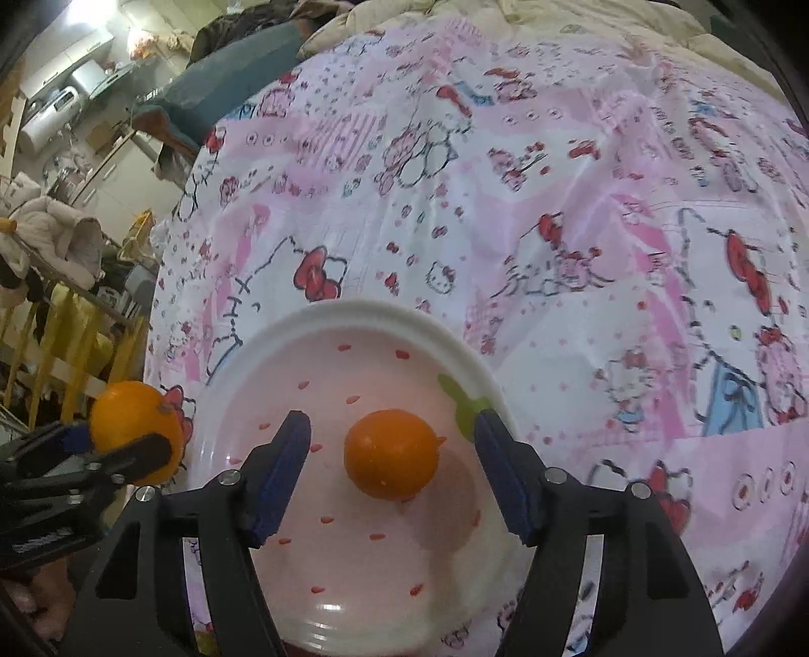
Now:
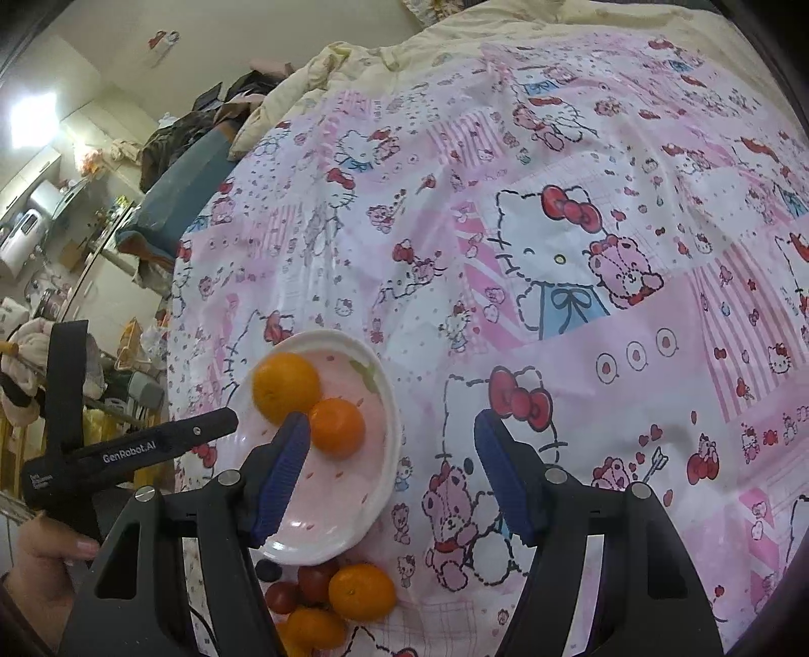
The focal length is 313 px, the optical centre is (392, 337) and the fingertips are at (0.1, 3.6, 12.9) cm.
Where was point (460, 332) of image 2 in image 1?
[635, 399]
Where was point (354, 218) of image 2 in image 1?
[471, 153]
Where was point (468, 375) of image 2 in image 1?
[631, 470]
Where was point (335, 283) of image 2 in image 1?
[433, 236]
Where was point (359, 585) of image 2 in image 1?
out of view
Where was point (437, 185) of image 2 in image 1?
[600, 157]
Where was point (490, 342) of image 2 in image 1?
[661, 424]
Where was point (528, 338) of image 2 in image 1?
[693, 429]
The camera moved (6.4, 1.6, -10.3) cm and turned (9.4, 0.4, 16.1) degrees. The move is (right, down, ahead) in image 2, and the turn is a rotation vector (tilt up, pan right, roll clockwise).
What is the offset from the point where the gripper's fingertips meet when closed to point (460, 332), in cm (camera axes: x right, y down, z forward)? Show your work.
Match in image 1: (635, 399)
Lens distortion: too large to triangulate
Depth ~ 20.5 cm
Right of the camera = (x - centre x) * depth / focal length = (460 - 392) * 20.5 / 313 = 4.5 cm
Down from the camera = (y - centre y) * depth / focal length = (332 - 337) * 20.5 / 313 = -0.3 cm
From the fingertips = (right, down, depth) - fingertips = (4.5, -0.3, 20.5) - (0.1, 3.6, 12.9) = (4.4, -3.9, 7.6) cm
Between the fingers? no
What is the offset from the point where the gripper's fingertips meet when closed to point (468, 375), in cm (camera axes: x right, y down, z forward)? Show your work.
Match in image 1: (631, 470)
Lens distortion: too large to triangulate
Depth ~ 18.7 cm
Right of the camera ~ 4.7 cm
Down from the camera ~ 2.4 cm
From the fingertips = (right, down, depth) - fingertips = (4.7, 2.4, 18.7) - (0.1, 3.6, 12.9) = (4.6, -1.2, 5.8) cm
Between the fingers? no
